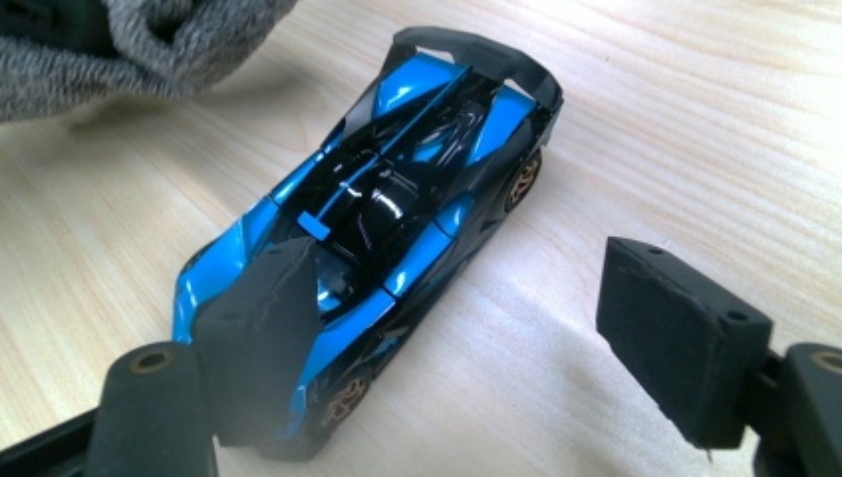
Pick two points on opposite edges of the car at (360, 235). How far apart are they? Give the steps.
Physical size: about 6.5 cm
Opposite edges: (290, 173), (434, 300)
Size in the image = sqrt((434 - 290)^2 + (300 - 173)^2) = 192 px
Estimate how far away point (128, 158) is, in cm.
20.1
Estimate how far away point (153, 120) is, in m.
0.210
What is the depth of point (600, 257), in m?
0.141
